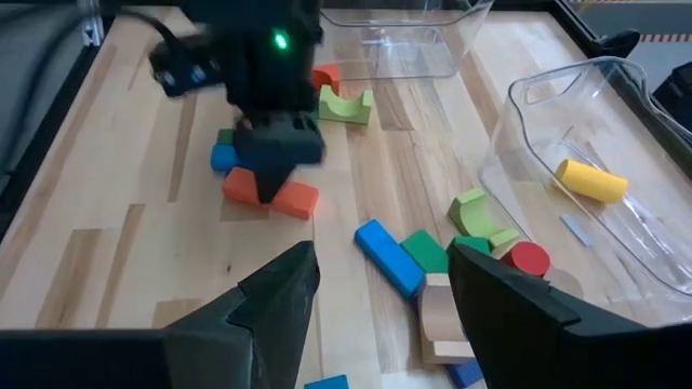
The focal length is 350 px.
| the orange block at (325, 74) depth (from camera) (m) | 0.431 |
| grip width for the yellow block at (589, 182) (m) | 0.030 |
